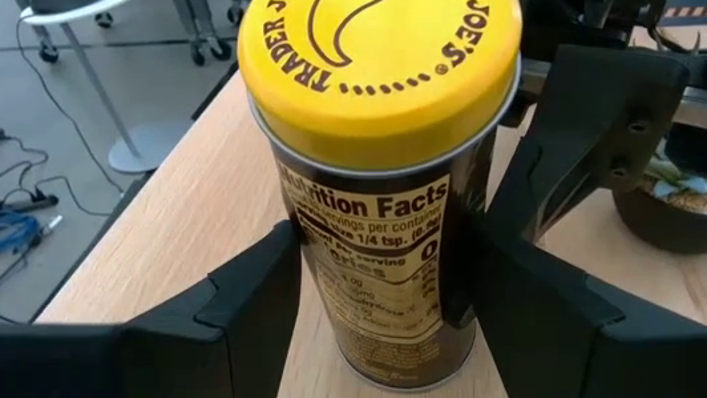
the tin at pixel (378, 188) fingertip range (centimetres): 4.2
